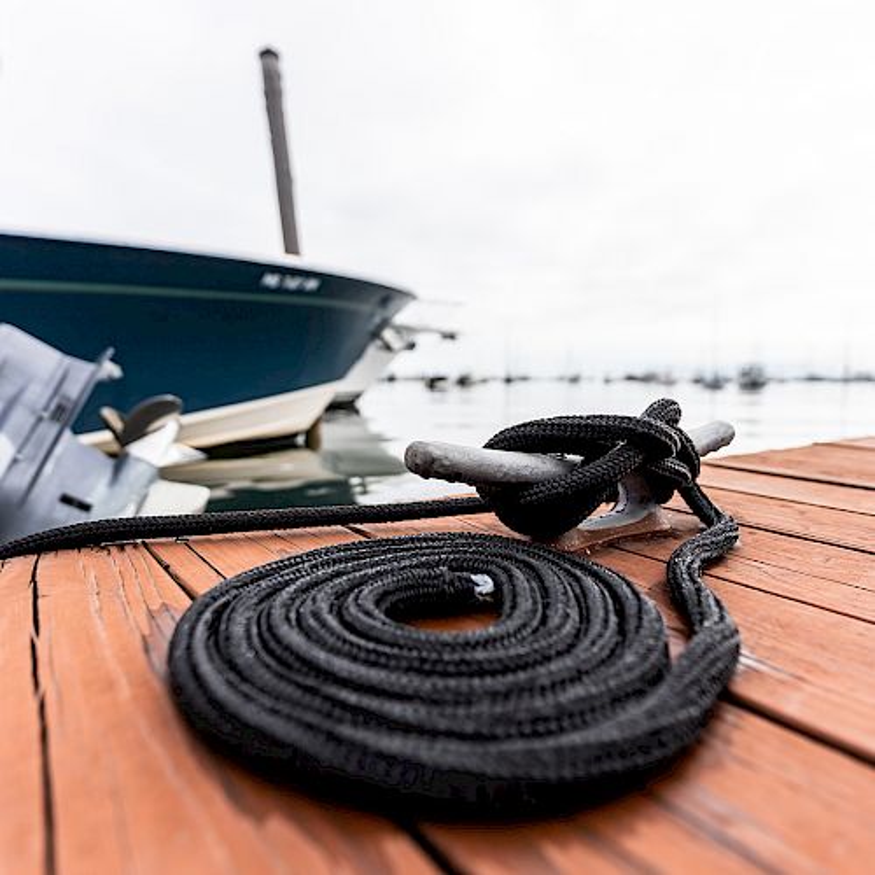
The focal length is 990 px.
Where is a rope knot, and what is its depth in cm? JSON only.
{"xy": [594, 468], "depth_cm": 68.2}
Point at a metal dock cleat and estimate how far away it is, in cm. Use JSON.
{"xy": [555, 466], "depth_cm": 69.4}
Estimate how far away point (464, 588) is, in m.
0.65
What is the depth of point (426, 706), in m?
0.58
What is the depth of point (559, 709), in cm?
57.6
